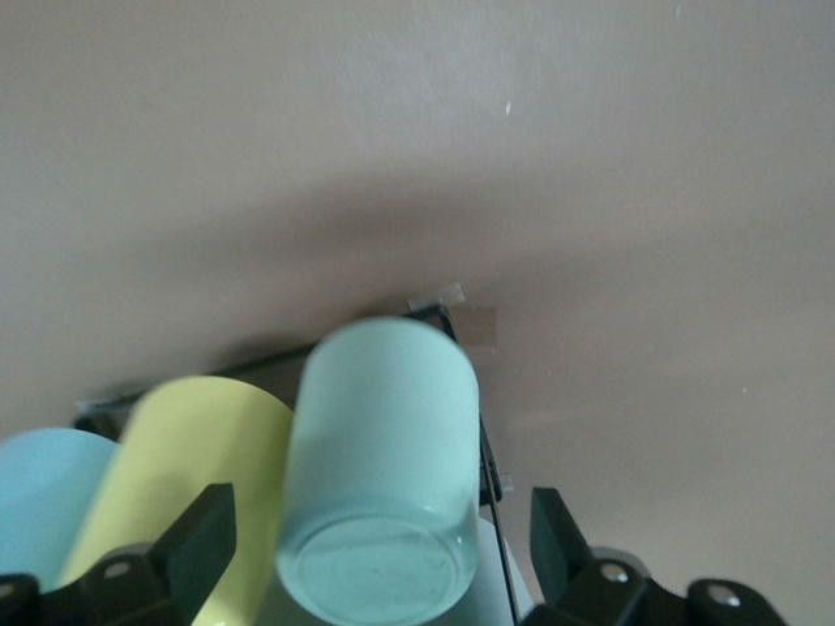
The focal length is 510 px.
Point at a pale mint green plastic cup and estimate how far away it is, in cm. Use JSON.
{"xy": [379, 470], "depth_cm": 14.9}
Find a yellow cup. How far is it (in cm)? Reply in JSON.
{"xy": [183, 483], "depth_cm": 17.4}
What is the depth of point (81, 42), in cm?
23.7
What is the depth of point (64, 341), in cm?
28.6
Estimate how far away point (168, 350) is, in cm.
28.9
